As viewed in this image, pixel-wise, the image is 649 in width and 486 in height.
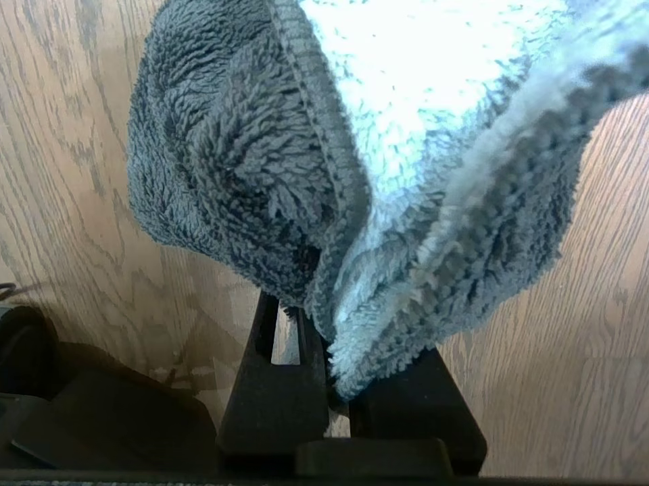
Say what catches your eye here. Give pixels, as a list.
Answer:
- cloth [330, 169]

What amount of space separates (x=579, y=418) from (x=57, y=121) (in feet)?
2.436

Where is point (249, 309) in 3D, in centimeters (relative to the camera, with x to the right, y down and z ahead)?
(-9.4, 8.0, 52.0)

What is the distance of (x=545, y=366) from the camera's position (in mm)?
589

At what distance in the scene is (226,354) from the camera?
54.5 cm

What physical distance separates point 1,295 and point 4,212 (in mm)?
110

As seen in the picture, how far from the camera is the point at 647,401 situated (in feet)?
1.965

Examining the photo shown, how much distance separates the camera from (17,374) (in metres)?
0.441

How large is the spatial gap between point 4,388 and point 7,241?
0.535ft

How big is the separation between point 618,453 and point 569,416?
0.337 feet

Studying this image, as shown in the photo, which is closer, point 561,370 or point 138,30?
point 138,30

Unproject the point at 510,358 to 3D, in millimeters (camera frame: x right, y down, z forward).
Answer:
(239, 150, 585)

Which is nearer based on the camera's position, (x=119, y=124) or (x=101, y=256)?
(x=119, y=124)

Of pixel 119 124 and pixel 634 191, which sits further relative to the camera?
pixel 634 191

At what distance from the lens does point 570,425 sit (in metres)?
0.617

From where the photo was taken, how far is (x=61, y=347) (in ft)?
1.719

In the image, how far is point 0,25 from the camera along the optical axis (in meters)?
0.379

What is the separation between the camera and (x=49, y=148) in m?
0.427
